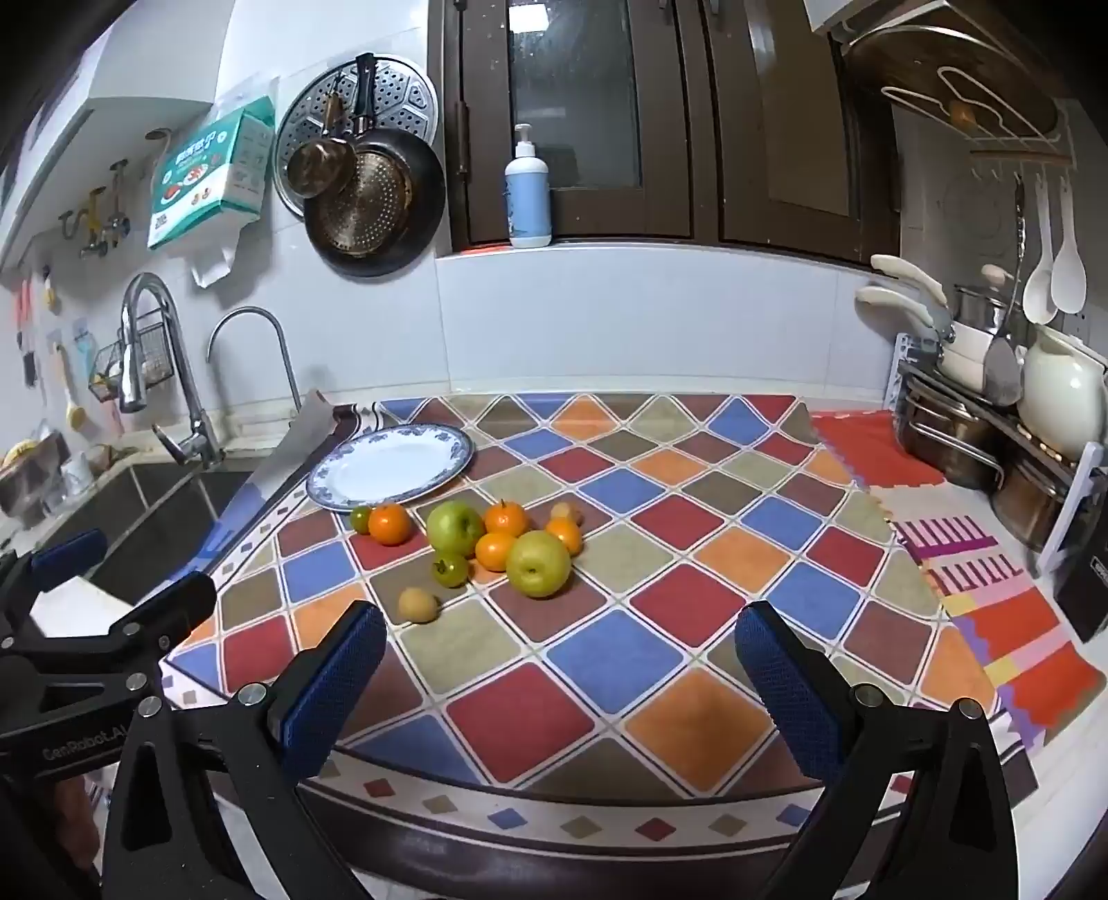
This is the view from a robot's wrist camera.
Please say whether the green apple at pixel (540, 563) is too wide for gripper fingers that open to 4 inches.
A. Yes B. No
B. No
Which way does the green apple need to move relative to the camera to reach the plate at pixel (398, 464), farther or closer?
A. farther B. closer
A. farther
